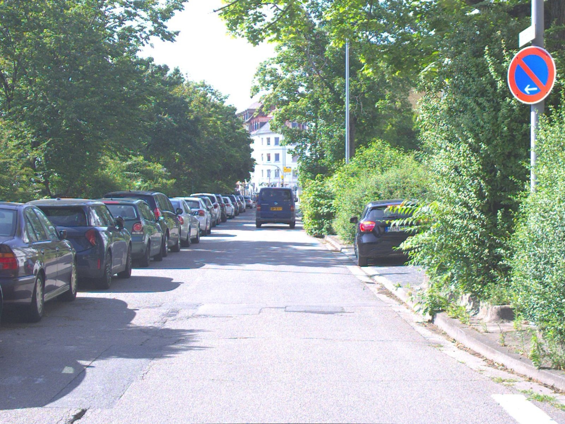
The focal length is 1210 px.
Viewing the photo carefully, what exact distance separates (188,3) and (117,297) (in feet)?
55.5

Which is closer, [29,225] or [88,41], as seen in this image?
[29,225]

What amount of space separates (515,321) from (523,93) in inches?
96.0

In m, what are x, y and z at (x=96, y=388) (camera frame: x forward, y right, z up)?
(9.62, -1.48, -1.39)

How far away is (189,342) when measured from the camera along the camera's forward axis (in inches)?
505

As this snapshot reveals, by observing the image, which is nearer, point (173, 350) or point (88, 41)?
point (173, 350)

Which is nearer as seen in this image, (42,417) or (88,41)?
(42,417)

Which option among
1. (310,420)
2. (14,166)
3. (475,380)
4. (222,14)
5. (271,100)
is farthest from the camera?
(271,100)

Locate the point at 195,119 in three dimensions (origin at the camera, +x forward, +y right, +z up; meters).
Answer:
(59.43, -4.25, 4.51)

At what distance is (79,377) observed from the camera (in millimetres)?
10162

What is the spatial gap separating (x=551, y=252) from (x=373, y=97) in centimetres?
3893

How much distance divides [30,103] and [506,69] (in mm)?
18611

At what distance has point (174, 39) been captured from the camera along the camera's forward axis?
1302 inches

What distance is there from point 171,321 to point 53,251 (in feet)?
5.50

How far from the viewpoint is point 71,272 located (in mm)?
15832

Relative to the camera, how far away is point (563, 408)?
345 inches

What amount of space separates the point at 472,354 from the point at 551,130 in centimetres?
244

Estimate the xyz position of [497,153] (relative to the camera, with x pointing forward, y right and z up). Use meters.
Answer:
(13.25, 2.36, 0.64)

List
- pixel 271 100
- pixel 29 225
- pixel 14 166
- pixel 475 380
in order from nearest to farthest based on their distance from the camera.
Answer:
pixel 475 380 → pixel 29 225 → pixel 14 166 → pixel 271 100

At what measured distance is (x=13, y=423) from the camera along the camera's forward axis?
8.08m

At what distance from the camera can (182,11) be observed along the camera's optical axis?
105 feet

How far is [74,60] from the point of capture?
1192 inches

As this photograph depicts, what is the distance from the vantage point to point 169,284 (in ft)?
67.3
